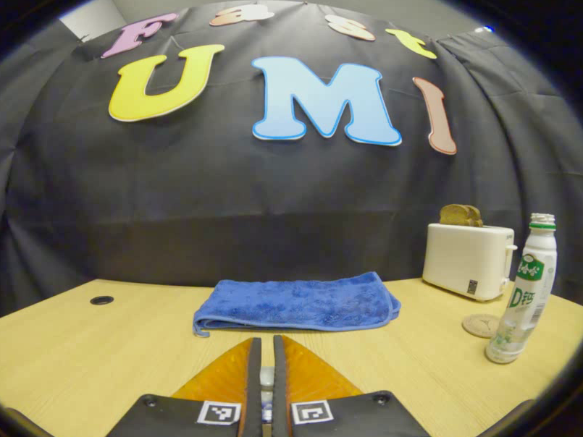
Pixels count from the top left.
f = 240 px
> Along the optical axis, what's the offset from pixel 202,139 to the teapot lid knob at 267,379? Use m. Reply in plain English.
Close to -0.402 m.
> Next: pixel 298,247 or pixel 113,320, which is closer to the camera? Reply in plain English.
pixel 113,320
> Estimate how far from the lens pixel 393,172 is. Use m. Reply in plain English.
I'd estimate 0.541 m.
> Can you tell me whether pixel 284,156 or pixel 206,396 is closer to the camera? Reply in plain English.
Pixel 206,396.
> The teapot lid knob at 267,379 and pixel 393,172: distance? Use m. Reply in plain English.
Roughly 0.574 m.
